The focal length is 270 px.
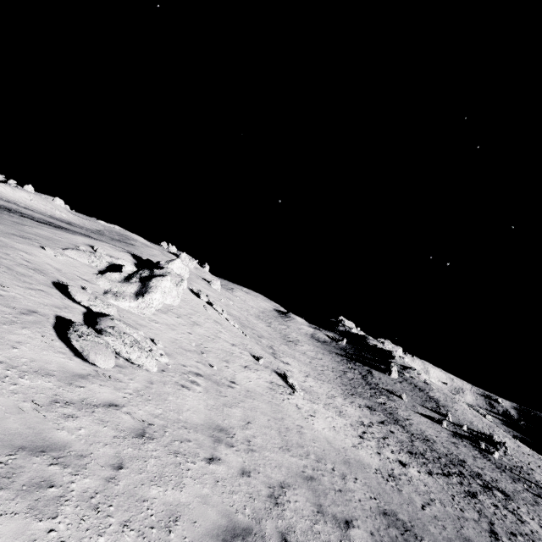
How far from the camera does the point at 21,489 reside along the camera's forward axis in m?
3.86

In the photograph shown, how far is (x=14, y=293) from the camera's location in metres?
8.68

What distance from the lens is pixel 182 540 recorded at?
4.68m

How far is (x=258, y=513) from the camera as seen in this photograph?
6578 mm

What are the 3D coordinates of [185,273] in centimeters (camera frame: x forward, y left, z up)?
(2281, 716, -25)

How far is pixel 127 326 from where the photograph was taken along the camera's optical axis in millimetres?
10492

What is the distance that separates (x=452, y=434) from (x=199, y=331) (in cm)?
4802

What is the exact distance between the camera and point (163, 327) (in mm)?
15617

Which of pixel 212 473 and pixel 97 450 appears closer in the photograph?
pixel 97 450

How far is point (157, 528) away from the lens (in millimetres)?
4598

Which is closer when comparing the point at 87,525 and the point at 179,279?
the point at 87,525

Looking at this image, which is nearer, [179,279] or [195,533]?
[195,533]

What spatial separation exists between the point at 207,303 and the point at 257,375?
1048 centimetres

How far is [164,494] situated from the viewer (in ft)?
17.6

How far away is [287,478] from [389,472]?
11.5 metres

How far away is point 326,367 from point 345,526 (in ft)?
162

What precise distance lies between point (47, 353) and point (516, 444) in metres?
79.3

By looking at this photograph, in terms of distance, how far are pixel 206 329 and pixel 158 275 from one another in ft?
20.7

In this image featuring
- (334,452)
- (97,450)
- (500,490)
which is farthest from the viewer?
(500,490)

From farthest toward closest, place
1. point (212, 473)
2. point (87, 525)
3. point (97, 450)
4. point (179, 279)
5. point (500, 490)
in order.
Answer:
point (500, 490) > point (179, 279) > point (212, 473) > point (97, 450) > point (87, 525)

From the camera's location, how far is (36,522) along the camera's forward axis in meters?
3.61

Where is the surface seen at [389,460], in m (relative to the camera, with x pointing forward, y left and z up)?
(19.23, -8.38, -13.43)

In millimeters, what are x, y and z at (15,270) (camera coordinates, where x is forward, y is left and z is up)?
(10117, 9532, 16)
